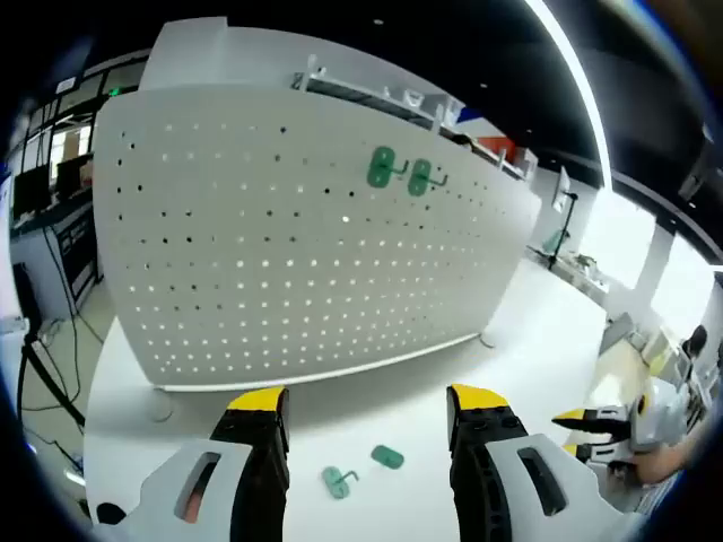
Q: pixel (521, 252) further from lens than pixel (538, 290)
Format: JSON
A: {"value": false}
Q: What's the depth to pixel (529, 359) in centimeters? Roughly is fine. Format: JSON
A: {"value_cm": 50}
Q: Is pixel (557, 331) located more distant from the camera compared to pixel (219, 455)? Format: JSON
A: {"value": true}
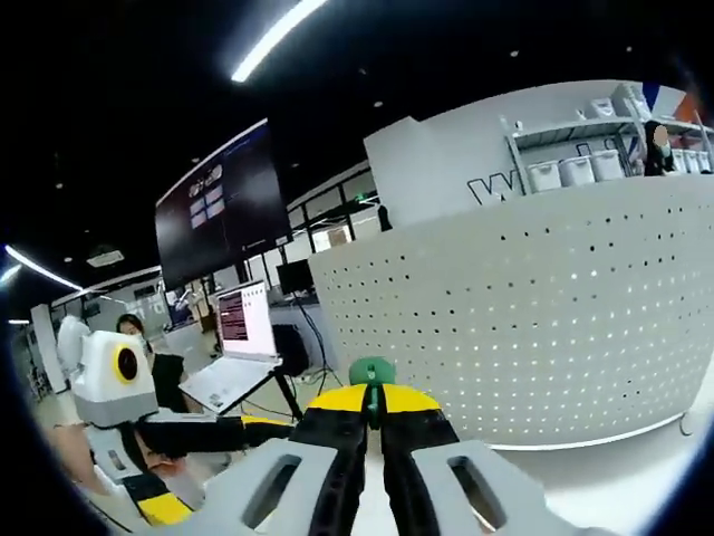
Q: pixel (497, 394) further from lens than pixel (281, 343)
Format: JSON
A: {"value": false}
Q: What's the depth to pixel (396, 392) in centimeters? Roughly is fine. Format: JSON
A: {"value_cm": 10}
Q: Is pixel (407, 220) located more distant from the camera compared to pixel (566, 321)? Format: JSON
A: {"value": true}
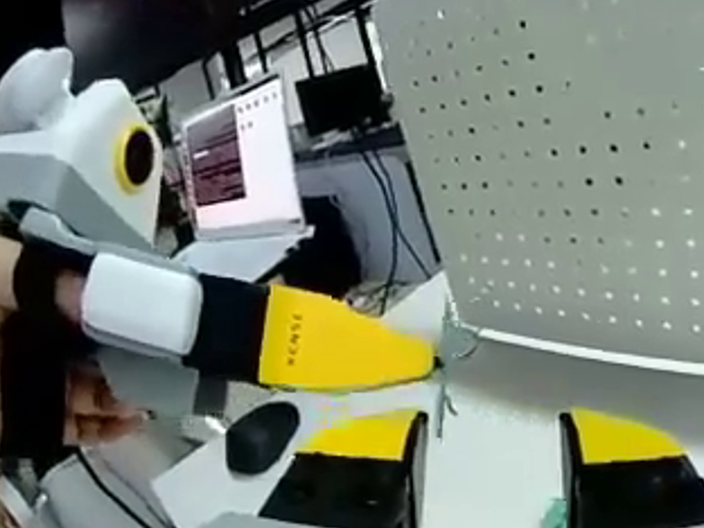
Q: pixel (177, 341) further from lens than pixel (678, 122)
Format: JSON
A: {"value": false}
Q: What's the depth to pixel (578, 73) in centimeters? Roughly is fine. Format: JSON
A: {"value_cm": 29}
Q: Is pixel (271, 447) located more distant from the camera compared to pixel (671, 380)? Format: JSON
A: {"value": true}
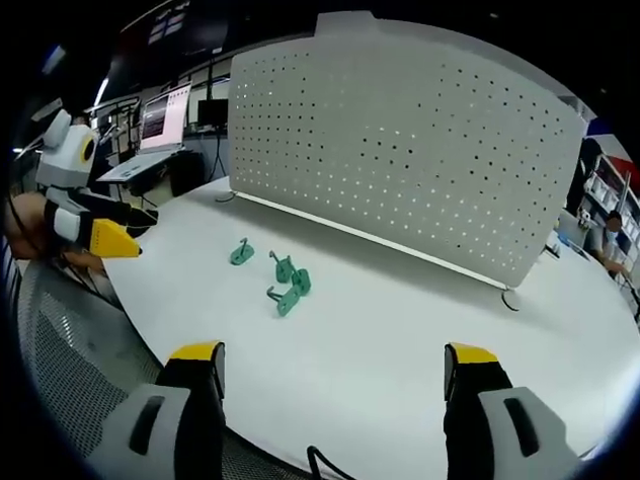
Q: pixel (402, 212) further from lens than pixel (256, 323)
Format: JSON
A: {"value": true}
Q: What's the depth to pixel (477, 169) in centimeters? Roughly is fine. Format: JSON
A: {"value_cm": 25}
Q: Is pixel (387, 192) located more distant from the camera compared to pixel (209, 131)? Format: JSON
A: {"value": false}
